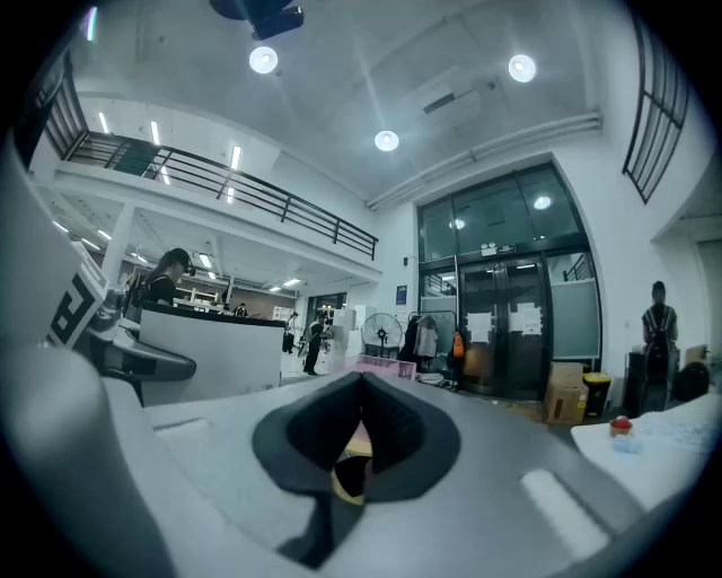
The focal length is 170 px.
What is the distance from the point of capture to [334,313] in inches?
194.21

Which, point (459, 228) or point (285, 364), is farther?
point (285, 364)

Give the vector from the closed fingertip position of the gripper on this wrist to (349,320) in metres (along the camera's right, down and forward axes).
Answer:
(-0.355, 0.745, 4.278)

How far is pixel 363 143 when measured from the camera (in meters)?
3.032

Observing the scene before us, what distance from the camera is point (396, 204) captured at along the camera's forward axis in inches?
176.40

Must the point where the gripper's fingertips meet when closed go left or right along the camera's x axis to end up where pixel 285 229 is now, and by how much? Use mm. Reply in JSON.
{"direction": "left", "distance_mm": 1381}

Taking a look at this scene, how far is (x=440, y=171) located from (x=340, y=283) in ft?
14.072

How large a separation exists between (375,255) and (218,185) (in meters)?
3.961

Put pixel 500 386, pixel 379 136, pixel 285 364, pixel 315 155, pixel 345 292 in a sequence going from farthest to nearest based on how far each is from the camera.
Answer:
pixel 345 292 > pixel 285 364 > pixel 315 155 > pixel 379 136 > pixel 500 386

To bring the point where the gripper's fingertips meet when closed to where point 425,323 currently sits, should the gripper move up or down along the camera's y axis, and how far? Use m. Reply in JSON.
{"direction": "down", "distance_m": 0.585}

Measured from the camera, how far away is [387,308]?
4009mm

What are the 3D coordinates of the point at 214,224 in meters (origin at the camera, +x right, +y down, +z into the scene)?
(-2.315, -1.024, 2.068)

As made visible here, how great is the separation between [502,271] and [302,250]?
3.731 metres

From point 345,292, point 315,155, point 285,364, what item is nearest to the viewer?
point 315,155

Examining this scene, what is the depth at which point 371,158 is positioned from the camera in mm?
3401

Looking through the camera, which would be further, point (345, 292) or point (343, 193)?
point (345, 292)

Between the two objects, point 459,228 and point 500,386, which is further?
point 459,228

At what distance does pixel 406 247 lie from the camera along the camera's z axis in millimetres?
3942

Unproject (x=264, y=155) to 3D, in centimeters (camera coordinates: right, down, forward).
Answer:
(-252.0, -344.0, 332.5)

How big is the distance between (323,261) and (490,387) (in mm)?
3938

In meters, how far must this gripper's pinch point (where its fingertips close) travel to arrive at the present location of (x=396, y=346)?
3.412

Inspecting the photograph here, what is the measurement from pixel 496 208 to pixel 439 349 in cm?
314.4

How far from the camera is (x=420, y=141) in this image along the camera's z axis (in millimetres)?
2789

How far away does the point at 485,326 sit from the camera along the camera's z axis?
263.4 cm

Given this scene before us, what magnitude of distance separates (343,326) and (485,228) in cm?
409.0

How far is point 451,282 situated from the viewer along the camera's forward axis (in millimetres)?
3274

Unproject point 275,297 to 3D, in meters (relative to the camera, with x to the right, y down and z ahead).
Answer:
(-3.833, 0.350, 7.002)
